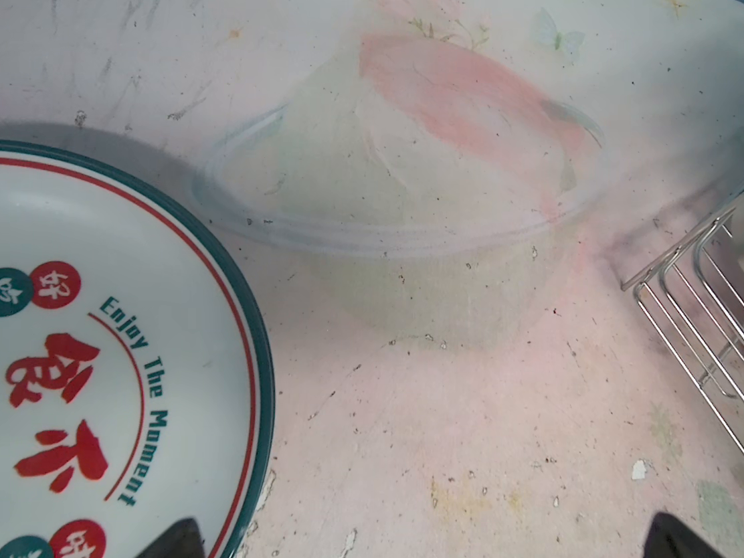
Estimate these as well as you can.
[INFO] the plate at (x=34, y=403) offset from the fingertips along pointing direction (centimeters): 7.6
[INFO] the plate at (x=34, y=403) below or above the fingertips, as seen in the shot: above
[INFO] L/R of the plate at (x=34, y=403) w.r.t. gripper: left
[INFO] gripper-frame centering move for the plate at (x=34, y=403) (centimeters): left by 14.8, down by 3.2
